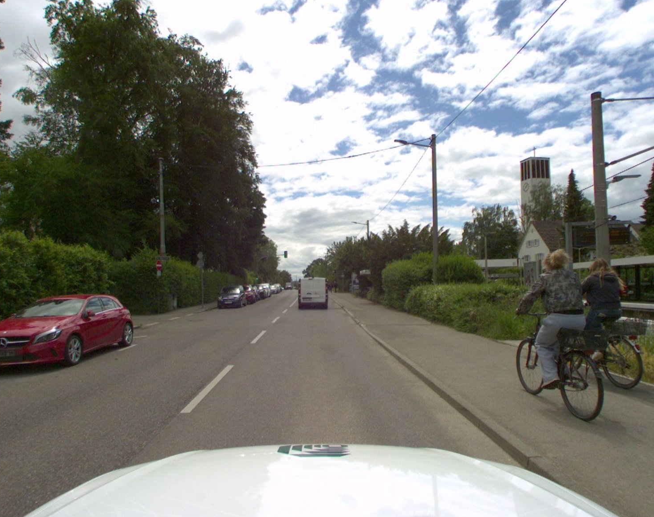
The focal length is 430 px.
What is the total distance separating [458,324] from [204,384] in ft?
30.1

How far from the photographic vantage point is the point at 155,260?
25.2 m

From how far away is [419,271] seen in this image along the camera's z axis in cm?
2320

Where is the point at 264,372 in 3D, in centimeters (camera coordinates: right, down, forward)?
(-109, 194, 722)

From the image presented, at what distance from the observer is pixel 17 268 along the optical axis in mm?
13523

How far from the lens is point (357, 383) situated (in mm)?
6522

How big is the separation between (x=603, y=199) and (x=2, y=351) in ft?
46.5

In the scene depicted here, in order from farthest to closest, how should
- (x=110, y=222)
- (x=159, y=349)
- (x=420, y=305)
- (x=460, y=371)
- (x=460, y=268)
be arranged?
(x=110, y=222) > (x=460, y=268) > (x=420, y=305) > (x=159, y=349) > (x=460, y=371)

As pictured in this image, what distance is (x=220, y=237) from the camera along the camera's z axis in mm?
48902

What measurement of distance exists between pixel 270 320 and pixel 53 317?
979 centimetres

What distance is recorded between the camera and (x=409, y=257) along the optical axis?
31.2m

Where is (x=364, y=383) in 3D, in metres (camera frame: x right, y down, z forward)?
(0.55, 1.90, 6.56)

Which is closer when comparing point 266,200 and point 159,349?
point 159,349

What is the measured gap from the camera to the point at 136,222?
3423 cm

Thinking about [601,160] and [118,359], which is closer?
[118,359]

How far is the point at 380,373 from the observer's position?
724 centimetres

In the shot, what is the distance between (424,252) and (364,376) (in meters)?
23.6

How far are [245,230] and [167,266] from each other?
26.6 meters

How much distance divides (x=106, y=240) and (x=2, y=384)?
984 inches

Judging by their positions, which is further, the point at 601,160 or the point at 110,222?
the point at 110,222

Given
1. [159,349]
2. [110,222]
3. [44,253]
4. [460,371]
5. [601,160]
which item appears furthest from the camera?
[110,222]

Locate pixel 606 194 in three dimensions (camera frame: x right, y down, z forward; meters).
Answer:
(7.25, -1.62, 11.69)

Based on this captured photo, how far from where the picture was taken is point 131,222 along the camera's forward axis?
1406 inches
